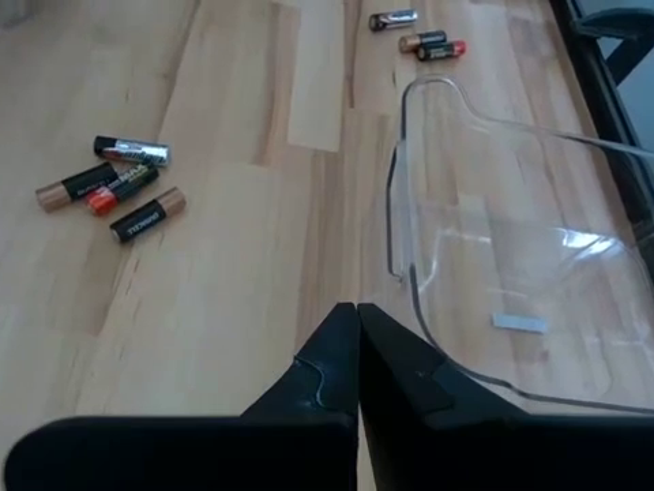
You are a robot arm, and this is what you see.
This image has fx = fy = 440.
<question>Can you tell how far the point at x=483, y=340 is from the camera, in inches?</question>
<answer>Around 11.4 in.</answer>
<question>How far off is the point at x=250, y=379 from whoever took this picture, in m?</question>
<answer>Around 0.245 m.</answer>
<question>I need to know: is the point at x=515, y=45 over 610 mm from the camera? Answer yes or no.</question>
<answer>No.</answer>
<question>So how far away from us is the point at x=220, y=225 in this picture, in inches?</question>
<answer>Around 11.4 in.</answer>
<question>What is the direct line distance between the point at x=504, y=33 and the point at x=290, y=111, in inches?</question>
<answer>Around 10.9 in.</answer>
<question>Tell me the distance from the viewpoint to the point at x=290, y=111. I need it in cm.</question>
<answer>Around 35.5 cm.</answer>
